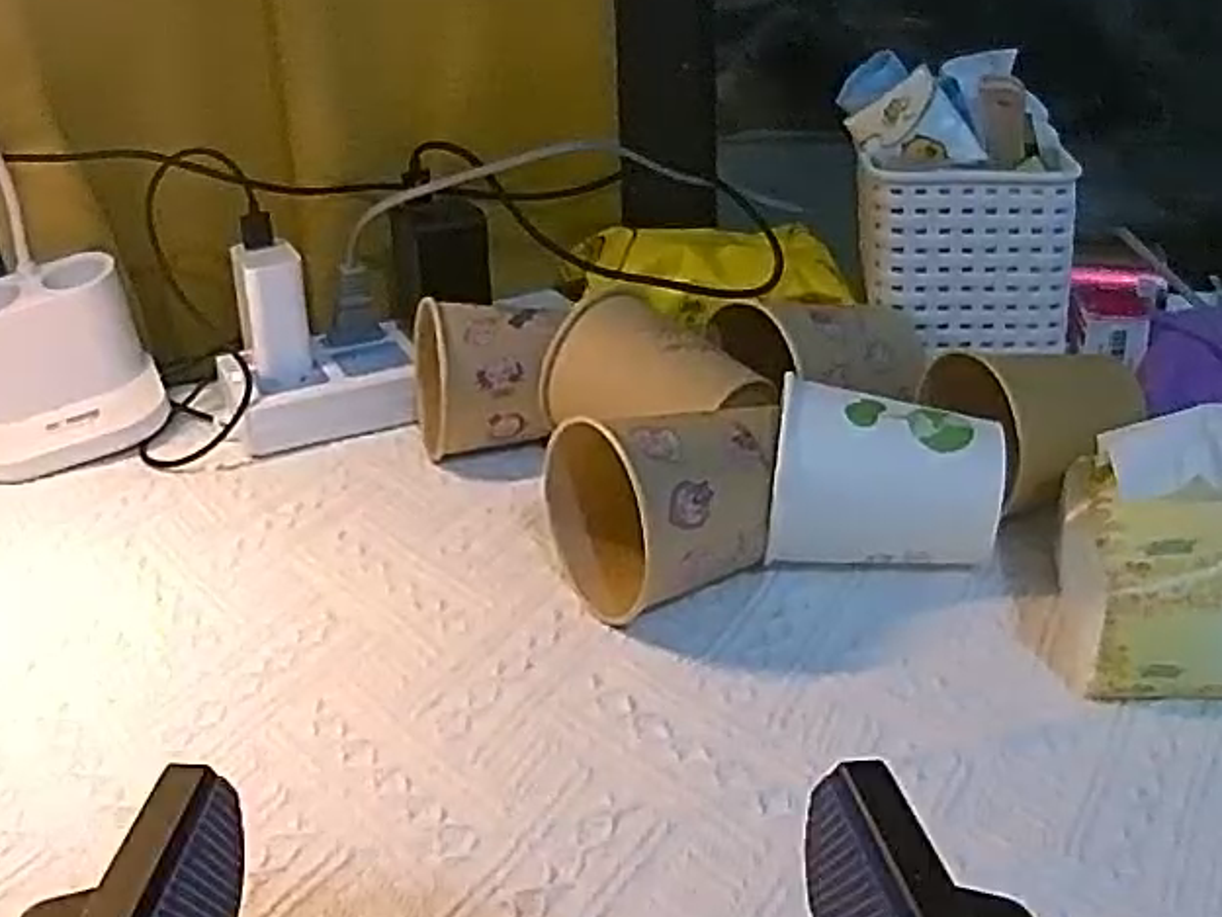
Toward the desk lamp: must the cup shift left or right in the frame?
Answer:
Left
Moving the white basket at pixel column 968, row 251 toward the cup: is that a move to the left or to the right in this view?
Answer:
Left
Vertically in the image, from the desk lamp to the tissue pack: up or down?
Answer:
Down
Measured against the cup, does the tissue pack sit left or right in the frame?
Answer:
Right
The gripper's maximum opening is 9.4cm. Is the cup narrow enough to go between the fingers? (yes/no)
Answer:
Yes
